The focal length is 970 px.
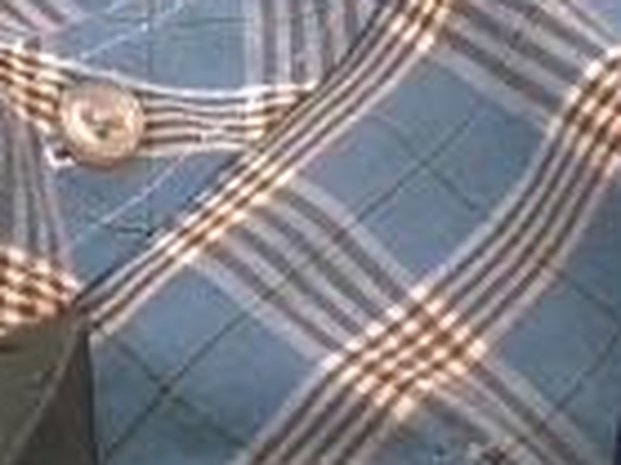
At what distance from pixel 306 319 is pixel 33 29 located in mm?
70

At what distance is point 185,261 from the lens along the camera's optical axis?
0.107m

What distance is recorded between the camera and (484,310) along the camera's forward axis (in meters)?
0.109

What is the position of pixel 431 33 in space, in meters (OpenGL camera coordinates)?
(0.016, 0.026, -0.135)

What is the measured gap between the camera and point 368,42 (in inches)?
5.45

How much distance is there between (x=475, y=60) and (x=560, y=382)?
0.047 meters

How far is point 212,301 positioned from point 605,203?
0.046 metres

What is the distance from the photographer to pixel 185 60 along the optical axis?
0.459ft

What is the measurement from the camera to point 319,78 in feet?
0.446

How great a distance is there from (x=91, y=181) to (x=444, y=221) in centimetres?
4.4

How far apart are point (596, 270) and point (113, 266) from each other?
0.055m

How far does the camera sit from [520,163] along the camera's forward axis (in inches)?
4.77

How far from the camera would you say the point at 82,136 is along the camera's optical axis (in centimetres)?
12.6

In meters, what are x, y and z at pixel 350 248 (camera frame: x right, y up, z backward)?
(0.005, -0.002, -0.113)

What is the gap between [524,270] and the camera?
4.46 inches

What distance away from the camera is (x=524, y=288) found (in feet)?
0.366

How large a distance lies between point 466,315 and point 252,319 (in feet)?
0.079

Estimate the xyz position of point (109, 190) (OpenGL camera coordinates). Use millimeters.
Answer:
(-25, 5, -121)
